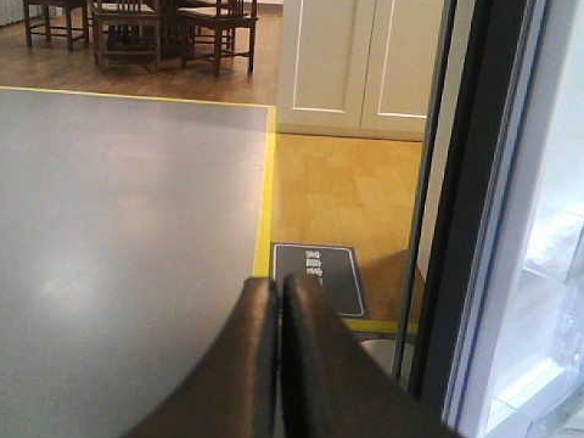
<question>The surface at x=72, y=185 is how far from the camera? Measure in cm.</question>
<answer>263.8 cm</answer>
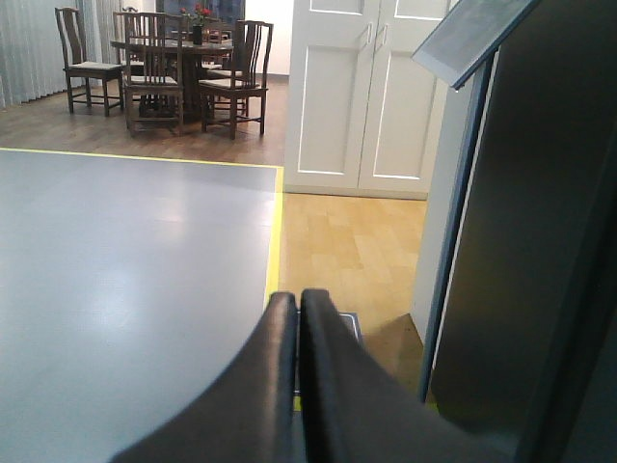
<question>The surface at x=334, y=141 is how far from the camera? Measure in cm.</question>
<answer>335.2 cm</answer>
